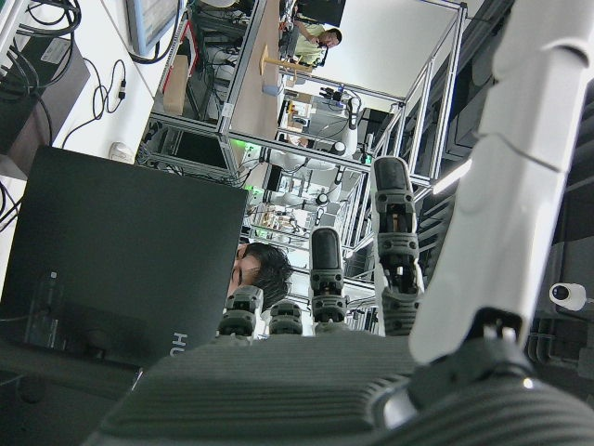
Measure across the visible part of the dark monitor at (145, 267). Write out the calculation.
Physical size ≈ 31.0 cm
Endpoints: (14, 239), (227, 285)
Size in pixels = sqrt((227 - 14)^2 + (285 - 239)^2) = 218 px
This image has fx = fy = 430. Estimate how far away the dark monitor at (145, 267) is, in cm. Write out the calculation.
Depth = focal length * physical size / size in pixels = 430 * 31.0 / 218 = 61.1 cm
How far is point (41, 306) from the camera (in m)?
0.612
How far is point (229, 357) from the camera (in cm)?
9.0
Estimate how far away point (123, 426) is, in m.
0.072
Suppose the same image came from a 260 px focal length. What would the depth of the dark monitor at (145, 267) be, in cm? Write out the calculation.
Depth = focal length * physical size / size in pixels = 260 * 31.0 / 218 = 37.0 cm
